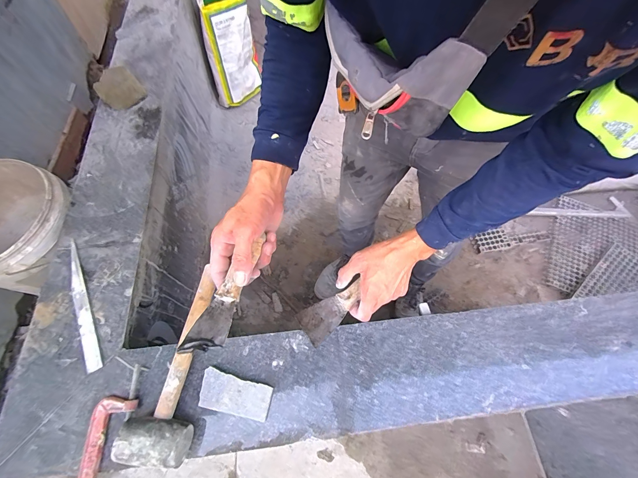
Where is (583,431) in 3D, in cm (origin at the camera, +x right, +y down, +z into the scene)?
(64.4, 46.8, 68.7)

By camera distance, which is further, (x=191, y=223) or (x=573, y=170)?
(x=191, y=223)

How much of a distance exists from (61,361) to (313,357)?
457 mm

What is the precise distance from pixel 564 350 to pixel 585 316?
100 mm

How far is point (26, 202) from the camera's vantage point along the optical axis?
33.35 inches

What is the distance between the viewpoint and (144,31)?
3.174 ft

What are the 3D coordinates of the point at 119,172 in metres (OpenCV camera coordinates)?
(-0.498, -0.167, 0.706)

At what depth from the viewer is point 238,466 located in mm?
791

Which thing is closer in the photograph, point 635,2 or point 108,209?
point 635,2

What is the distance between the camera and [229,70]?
1.456m

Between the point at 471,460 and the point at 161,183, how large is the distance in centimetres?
121.0

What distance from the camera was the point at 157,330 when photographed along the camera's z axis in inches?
29.51

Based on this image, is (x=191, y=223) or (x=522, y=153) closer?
(x=522, y=153)

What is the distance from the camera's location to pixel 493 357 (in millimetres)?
535

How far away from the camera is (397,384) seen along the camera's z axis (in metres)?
0.513

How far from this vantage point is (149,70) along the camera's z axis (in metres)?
0.883

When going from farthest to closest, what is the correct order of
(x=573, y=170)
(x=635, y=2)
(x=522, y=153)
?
(x=522, y=153) > (x=573, y=170) > (x=635, y=2)

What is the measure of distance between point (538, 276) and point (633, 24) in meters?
1.436

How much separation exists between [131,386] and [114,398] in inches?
1.51

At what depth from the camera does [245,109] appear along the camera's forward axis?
5.571 ft

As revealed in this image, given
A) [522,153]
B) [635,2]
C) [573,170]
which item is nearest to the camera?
[635,2]

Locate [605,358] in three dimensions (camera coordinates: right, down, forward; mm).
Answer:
(554, 231, 546)

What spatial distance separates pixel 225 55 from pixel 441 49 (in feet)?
5.059
